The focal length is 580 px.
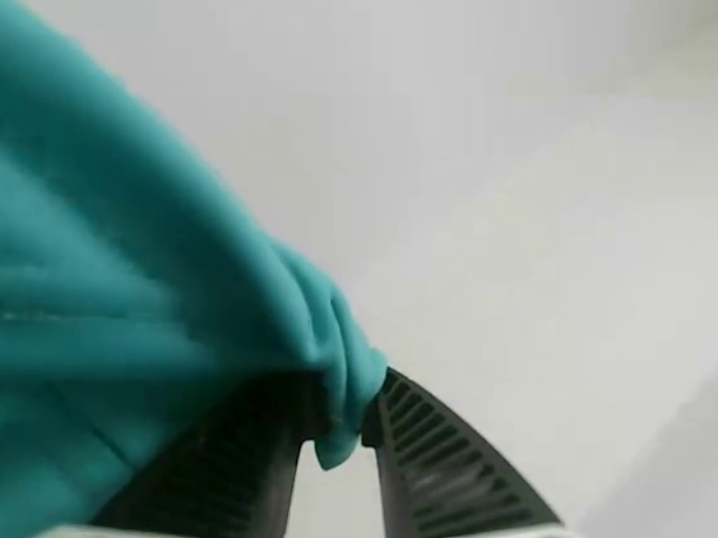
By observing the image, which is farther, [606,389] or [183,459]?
[606,389]

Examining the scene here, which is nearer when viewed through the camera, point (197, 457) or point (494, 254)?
point (197, 457)

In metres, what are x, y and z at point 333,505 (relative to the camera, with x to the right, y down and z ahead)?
(-0.026, 0.242, 0.602)

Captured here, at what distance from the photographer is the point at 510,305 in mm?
649

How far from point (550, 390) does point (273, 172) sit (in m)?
0.35

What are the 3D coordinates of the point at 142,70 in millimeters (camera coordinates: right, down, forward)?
(-179, -164, 479)

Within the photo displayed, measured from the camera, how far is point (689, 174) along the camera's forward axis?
685mm

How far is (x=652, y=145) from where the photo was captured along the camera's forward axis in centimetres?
72.9

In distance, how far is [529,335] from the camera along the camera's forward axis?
61.9cm

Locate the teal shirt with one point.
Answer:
(105, 284)

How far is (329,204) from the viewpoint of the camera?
639 millimetres

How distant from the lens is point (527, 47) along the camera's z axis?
2.234 ft

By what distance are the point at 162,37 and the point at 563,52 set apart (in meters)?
0.49

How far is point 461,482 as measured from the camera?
0.292 feet

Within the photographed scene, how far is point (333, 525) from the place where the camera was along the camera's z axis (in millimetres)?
589

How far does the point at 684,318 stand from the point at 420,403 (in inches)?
22.16

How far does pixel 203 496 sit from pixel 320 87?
20.70 inches

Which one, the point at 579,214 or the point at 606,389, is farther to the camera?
the point at 579,214
